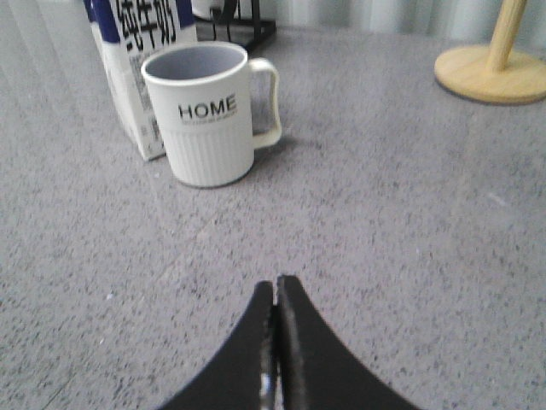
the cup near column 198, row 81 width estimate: 101 millimetres
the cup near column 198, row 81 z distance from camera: 285 millimetres
